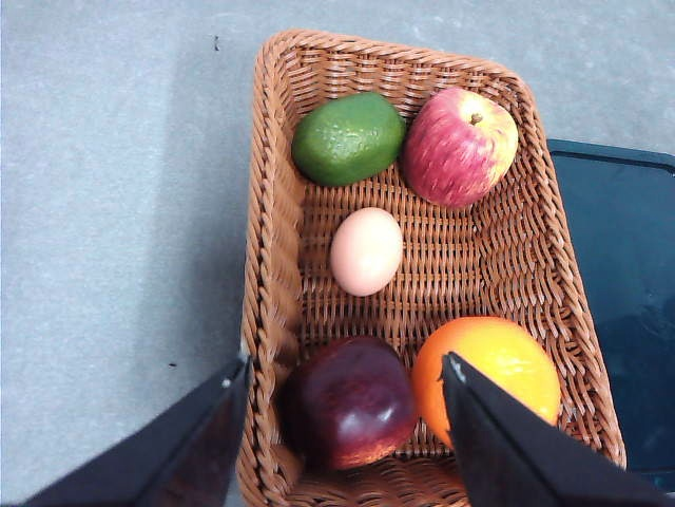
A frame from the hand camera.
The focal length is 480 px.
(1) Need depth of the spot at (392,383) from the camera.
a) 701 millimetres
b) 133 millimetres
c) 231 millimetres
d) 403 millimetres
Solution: c)
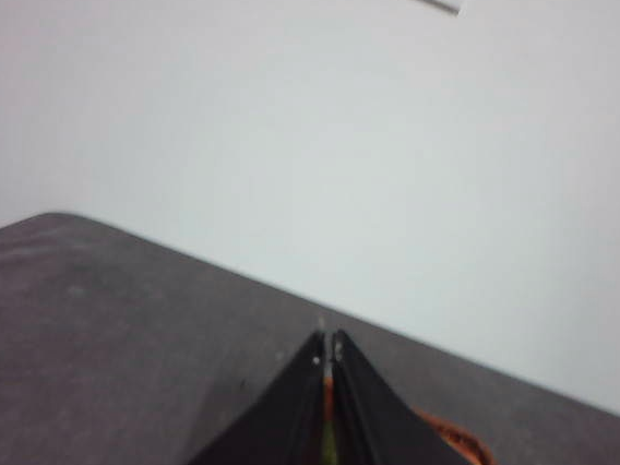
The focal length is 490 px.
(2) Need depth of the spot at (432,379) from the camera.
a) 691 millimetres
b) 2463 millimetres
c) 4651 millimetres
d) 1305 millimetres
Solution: a)
